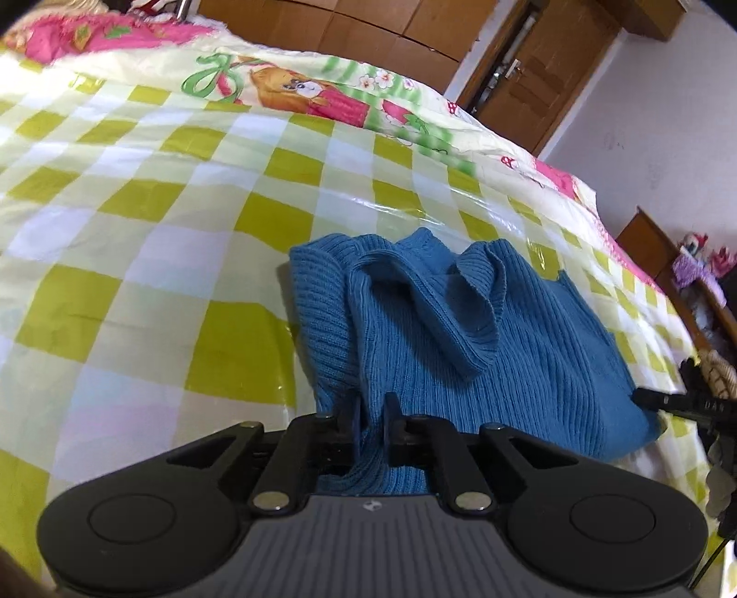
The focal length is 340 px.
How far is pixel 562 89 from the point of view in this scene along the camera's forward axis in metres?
2.019

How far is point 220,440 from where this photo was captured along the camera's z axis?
8.1cm

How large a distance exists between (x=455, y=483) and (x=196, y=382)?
0.128m

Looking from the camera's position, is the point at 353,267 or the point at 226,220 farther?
the point at 226,220

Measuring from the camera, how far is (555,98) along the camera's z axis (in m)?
2.090

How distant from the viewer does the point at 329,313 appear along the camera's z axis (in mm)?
177

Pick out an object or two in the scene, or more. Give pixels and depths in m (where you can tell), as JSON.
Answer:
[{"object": "wooden wardrobe", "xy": [369, 23]}, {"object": "door", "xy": [530, 83], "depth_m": 1.956}, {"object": "pink cartoon quilt", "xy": [299, 91], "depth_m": 0.418}, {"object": "low cabinet", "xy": [654, 248], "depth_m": 1.118}, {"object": "blue ribbed knit sweater", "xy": [506, 359], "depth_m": 0.199}, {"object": "checked bed cover", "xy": [161, 230], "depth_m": 0.192}]

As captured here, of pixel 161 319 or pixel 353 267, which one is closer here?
pixel 161 319

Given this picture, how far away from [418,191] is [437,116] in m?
0.557

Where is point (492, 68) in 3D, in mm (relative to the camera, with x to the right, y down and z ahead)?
(949, -1953, 2007)

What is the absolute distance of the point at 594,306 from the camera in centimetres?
40.4

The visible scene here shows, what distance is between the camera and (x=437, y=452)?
0.080m

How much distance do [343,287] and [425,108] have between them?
816 mm

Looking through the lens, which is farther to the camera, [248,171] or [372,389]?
[248,171]

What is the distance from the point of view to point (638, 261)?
1204 mm

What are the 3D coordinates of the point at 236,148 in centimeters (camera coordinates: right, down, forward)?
(-13.4, -17.1, 29.3)

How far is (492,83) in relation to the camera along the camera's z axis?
2045mm

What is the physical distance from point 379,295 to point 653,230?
1.644 m
